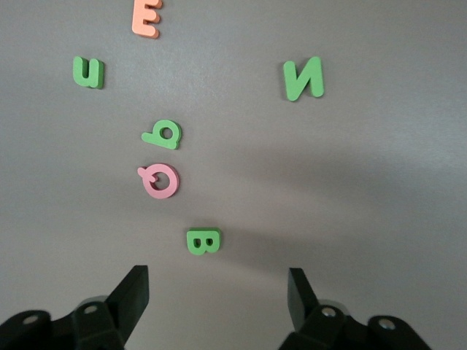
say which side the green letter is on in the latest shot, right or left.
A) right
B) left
A

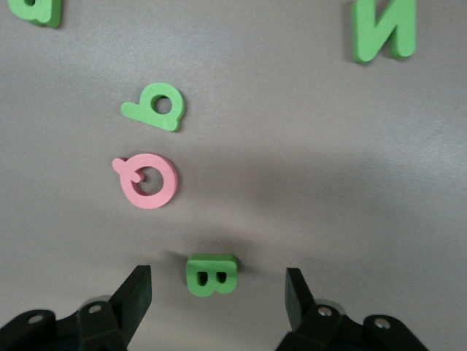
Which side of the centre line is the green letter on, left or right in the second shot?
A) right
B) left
A

